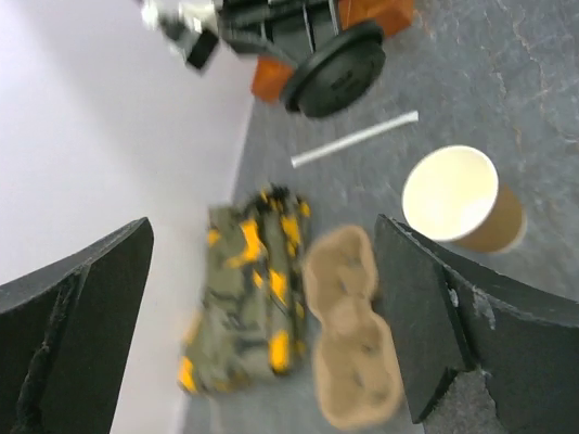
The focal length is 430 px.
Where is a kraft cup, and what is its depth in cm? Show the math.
Pixel: (458, 203)
Edges: (405, 182), (525, 212)
Size in the image = √((525 - 405)² + (212 - 182)²) = 124 px
True size ≈ 11.4 cm
Depth = focal length · true size / size in the image = 430 · 11.4 / 124 = 39.5 cm
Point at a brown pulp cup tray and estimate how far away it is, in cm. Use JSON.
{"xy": [359, 384], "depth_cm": 45.8}
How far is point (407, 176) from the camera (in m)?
0.531
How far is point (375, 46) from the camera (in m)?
0.288
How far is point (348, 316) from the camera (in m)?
0.457
